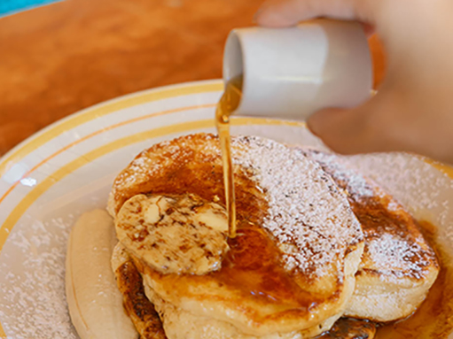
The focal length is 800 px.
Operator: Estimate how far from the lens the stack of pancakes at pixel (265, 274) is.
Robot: 33.0 cm
